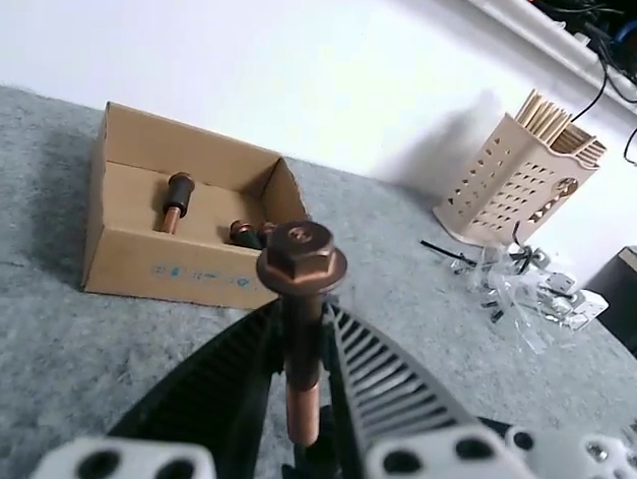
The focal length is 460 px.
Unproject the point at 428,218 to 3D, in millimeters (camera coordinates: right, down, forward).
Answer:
(146, -28, 610)

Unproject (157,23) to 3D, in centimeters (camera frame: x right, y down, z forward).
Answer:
(-13.9, -18.7, 39.8)

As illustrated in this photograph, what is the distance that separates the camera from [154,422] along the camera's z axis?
82 mm

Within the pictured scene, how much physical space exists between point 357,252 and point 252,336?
1.135 ft

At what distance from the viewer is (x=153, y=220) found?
34.1cm

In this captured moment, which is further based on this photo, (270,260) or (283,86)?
(283,86)

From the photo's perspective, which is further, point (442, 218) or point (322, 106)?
point (442, 218)

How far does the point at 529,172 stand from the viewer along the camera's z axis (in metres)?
0.552

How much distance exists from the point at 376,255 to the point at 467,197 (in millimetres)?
199

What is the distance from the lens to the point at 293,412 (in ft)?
0.427

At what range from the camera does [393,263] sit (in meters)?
0.470

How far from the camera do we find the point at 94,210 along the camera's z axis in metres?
0.283

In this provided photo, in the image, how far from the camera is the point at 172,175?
36.7 centimetres

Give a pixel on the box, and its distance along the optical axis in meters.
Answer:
[126,245], 0.251 meters

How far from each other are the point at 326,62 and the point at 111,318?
344 mm

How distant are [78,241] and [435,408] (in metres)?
0.276

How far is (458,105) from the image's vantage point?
594mm

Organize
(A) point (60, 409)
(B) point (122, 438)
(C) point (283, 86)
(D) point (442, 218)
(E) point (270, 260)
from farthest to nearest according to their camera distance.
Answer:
(D) point (442, 218) → (C) point (283, 86) → (A) point (60, 409) → (E) point (270, 260) → (B) point (122, 438)
